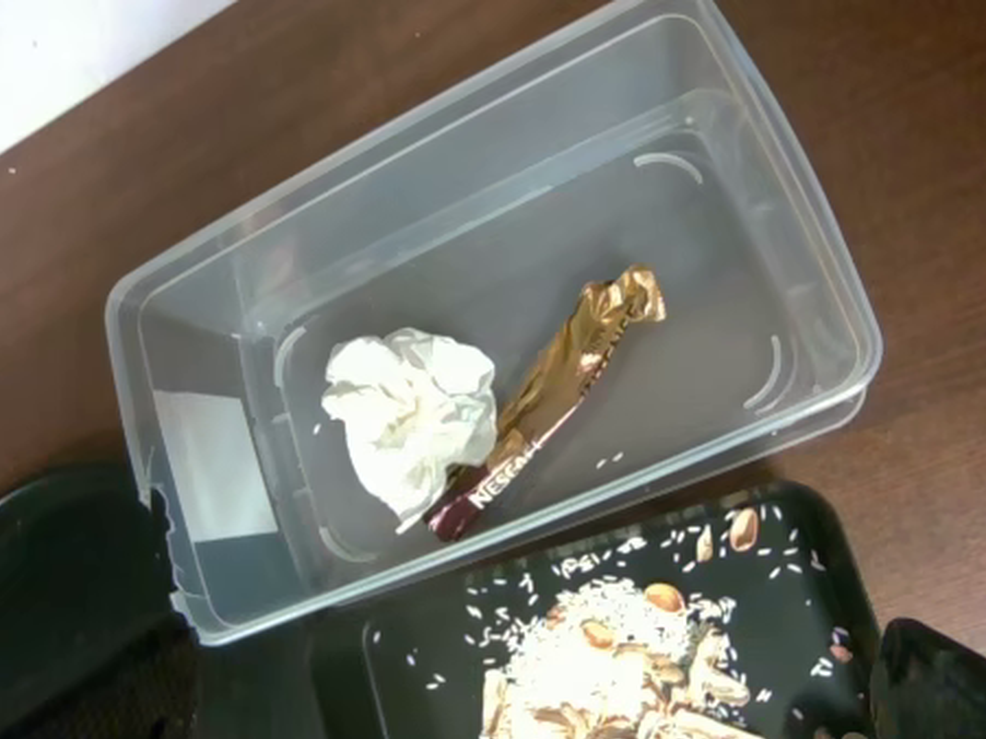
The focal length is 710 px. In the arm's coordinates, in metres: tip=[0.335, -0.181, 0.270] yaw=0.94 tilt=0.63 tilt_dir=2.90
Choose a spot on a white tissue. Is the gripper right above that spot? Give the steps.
White tissue: pixel (409, 396)
Spot straight below the gripper: (678, 539)
Offset right in the image ≈ -0.126 m
Offset up in the image ≈ 0.069 m
Image right, in the arm's axes = (cos(yaw), sin(yaw)) = (cos(0.94), sin(0.94)) = (0.590, 0.808)
Image up, in the arm's axes = (-sin(yaw), cos(yaw)) = (-0.808, 0.590)
Move = offset right × image right + offset up × image up = -0.126 × (0.590, 0.808) + 0.069 × (-0.808, 0.590) = (-0.130, -0.061) m
Target = tip + move = (0.335, -0.181) + (-0.130, -0.061) = (0.205, -0.242) m
Length of the move = √((-0.130)² + (-0.061)²) = 0.144 m
Lined up (within 0.02 m)? 0.144 ≥ 0.02, so no
